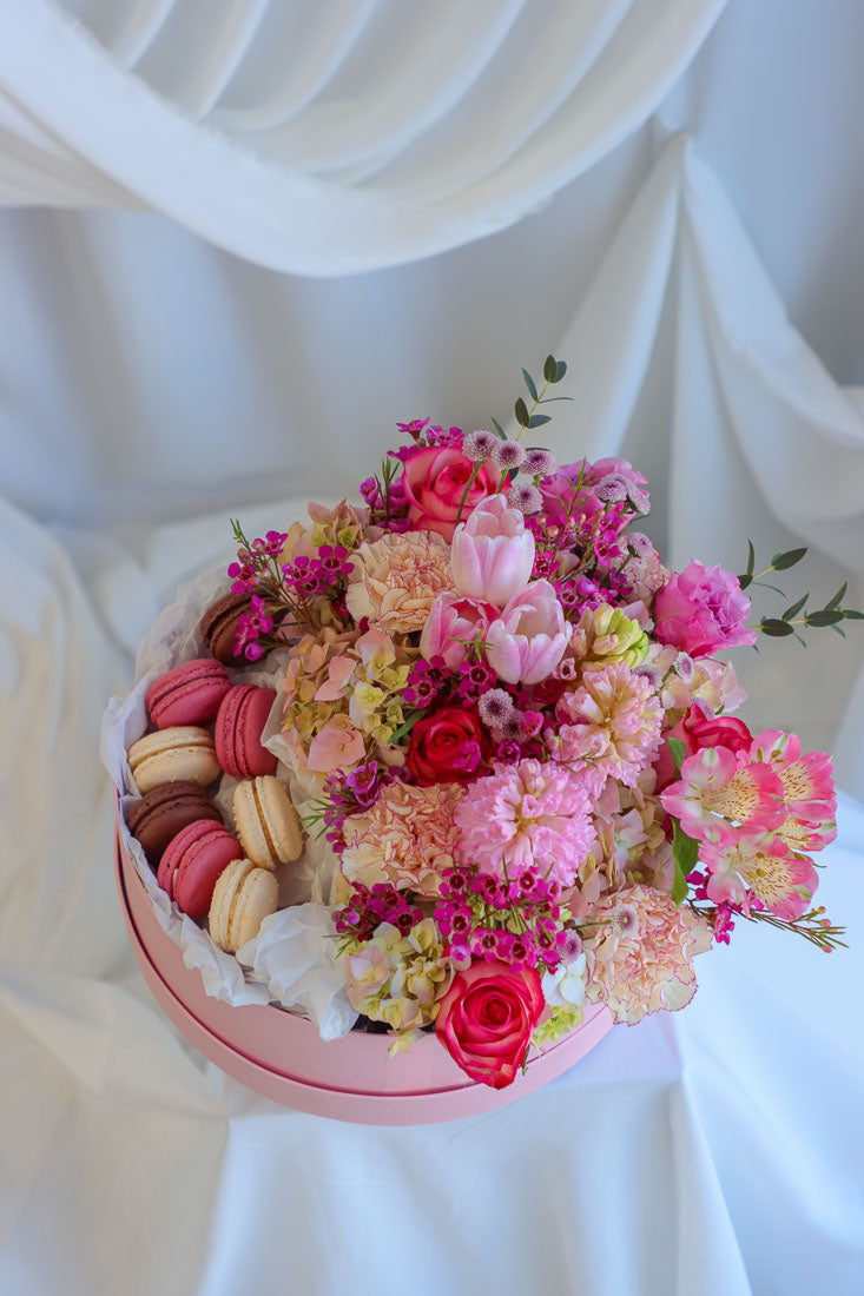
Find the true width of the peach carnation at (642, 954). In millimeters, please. About 57 millimeters.
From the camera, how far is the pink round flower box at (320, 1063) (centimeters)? 61.2 centimeters or so.
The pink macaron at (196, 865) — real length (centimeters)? Roughly 4.4 centimeters.
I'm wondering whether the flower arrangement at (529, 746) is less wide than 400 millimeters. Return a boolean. true
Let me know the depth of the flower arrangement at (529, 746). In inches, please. I'd say 22.9 inches.
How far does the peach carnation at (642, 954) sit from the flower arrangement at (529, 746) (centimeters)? It comes to 10.1 centimeters.
